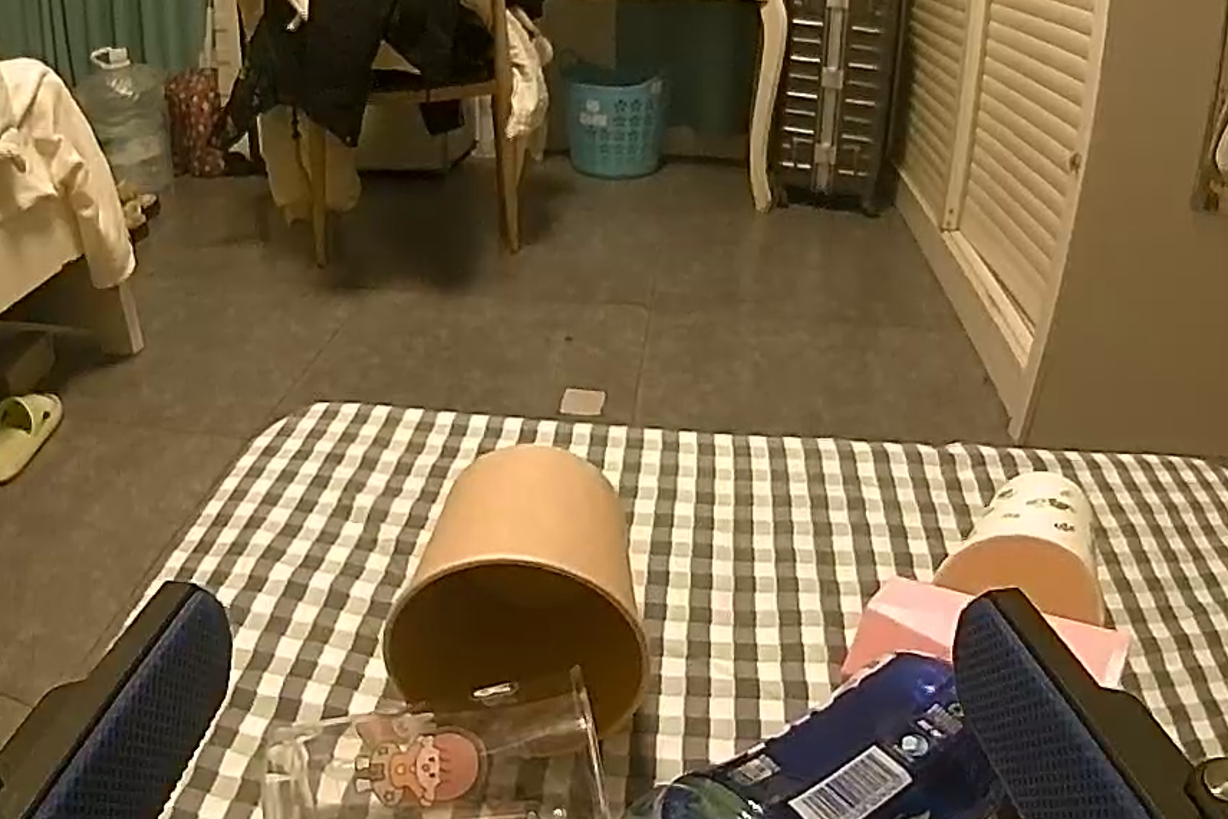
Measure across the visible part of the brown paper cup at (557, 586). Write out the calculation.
Physical size: about 6.9 cm
Opposite edges: (416, 564), (636, 599)
Apparent size = sqrt((636 - 416)^2 + (599 - 564)^2) = 223 px
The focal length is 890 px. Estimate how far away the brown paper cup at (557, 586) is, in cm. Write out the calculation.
Depth = focal length * physical size / apparent size = 890 * 6.9 / 223 = 27.5 cm
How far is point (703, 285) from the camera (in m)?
1.916
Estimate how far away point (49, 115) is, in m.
1.246
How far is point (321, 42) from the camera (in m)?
1.518
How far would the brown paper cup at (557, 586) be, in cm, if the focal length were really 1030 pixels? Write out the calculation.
Depth = focal length * physical size / apparent size = 1030 * 6.9 / 223 = 31.9 cm
